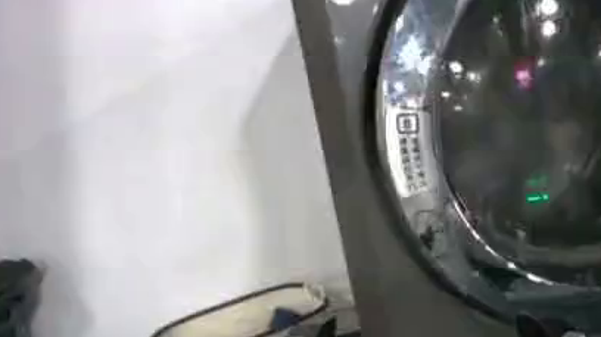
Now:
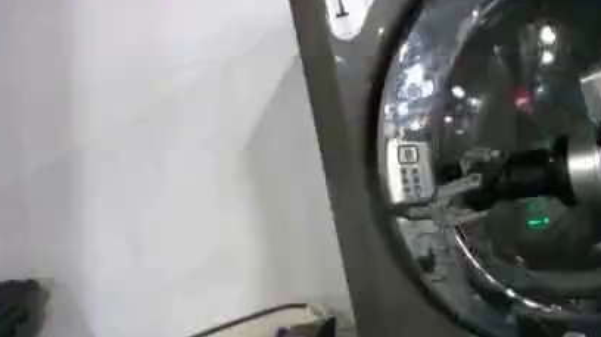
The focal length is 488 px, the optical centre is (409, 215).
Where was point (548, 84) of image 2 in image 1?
[549, 58]
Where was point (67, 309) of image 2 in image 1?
[62, 289]
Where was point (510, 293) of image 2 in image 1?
[512, 267]
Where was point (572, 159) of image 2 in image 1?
moved
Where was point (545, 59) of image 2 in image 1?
[546, 31]
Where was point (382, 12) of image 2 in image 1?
out of view
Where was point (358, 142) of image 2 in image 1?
[355, 112]
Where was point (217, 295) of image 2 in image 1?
[213, 274]
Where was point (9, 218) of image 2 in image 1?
[1, 197]
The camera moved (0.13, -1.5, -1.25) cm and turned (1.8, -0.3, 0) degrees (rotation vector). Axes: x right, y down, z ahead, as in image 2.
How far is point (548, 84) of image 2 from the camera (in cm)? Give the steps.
In image 1: (549, 58)
Lens distortion: small
Corrected for the turn = (549, 58) rotated by (-1.8, 0.3, 0) degrees = (550, 75)
Shift in y = 75 - 84 = -9 px, too small to triangulate
Estimated depth: about 64.4 cm
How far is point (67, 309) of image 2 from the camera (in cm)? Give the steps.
In image 1: (62, 289)
Lens distortion: small
Corrected for the turn = (62, 289) rotated by (-1.8, 0.3, 0) degrees = (64, 304)
Shift in y = 304 - 309 = -5 px, too small to triangulate
Estimated depth: about 145.4 cm
